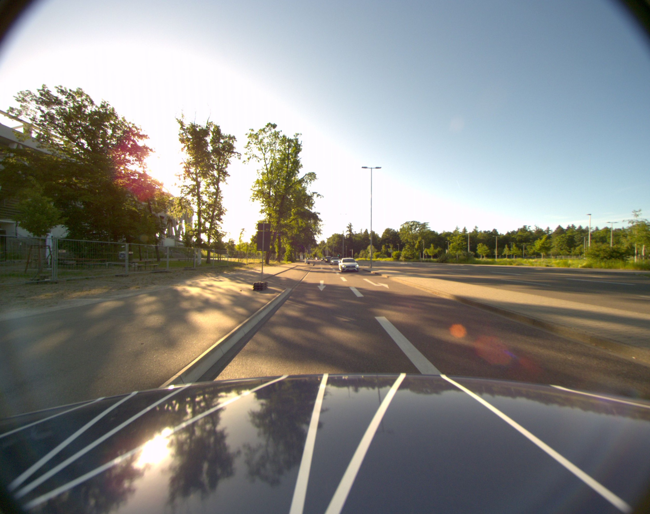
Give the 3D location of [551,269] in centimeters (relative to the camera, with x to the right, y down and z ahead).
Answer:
(2075, 92, 2108)

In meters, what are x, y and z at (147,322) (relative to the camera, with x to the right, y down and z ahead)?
(-4.22, 1.47, 5.39)

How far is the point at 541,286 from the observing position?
10868 mm

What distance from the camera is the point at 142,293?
9315 mm

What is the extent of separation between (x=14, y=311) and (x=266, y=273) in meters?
14.5

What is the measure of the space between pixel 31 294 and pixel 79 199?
2127 centimetres

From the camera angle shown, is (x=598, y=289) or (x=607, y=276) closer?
(x=598, y=289)

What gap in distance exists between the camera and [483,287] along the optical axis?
11312mm

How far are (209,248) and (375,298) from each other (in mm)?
25342

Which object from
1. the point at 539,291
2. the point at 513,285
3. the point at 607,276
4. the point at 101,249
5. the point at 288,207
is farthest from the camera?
the point at 288,207

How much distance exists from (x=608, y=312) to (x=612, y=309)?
0.57 metres

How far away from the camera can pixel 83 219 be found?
76.8 ft

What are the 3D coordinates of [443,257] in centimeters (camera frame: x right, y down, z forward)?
(2352, -47, 4581)

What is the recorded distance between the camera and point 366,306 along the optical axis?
304 inches

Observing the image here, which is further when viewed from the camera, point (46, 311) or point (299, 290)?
point (299, 290)

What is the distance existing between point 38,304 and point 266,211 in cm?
3245

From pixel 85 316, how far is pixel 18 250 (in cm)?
4817

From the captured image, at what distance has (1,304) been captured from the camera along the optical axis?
668 cm

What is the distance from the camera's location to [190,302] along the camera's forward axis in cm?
778

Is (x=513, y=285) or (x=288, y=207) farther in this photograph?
(x=288, y=207)

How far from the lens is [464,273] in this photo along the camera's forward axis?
19156 mm

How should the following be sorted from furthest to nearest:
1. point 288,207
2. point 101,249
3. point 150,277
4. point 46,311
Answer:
1. point 288,207
2. point 101,249
3. point 150,277
4. point 46,311

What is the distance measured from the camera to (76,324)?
5084 millimetres
